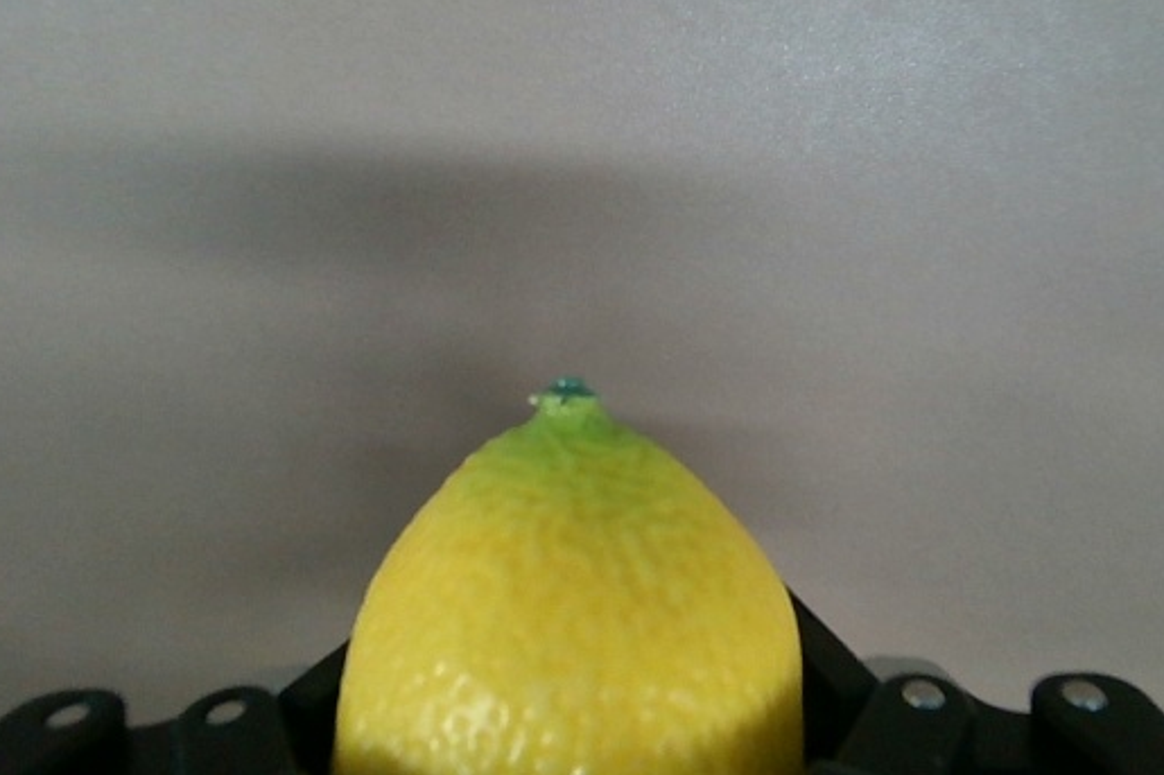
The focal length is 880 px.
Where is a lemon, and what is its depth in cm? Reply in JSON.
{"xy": [575, 638], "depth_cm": 9.2}
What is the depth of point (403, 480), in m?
0.256
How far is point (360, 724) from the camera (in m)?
0.097
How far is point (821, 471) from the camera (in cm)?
25.5
